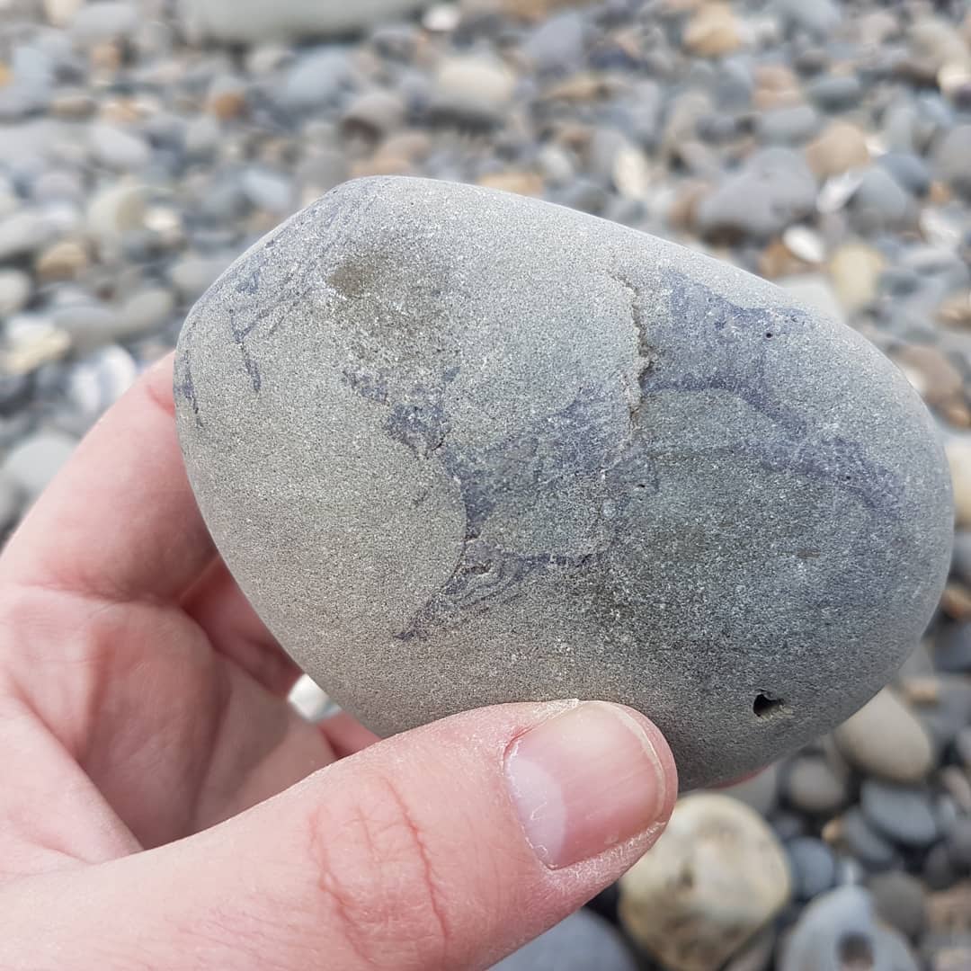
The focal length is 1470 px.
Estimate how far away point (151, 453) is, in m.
0.335
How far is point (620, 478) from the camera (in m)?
0.265
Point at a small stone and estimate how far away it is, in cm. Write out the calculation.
Position in the image: (760, 196)
Edge pixels: (699, 227), (810, 173)
Apparent span = sqrt((810 - 699)^2 + (227 - 173)^2) = 123 px
Physical span ≈ 4.3 cm
Distance from the camera = focal length * physical span / apparent span = 1470 * 4.3 / 123 = 51.4 cm
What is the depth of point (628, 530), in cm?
26.6
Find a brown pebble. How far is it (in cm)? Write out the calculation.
Position in the image: (513, 182)
Edge pixels: (476, 179), (543, 185)
Apparent span = sqrt((543 - 476)^2 + (185 - 179)^2) = 67 px
Physical span ≈ 2.5 cm
Distance from the camera = focal length * physical span / apparent span = 1470 * 2.5 / 67 = 54.9 cm
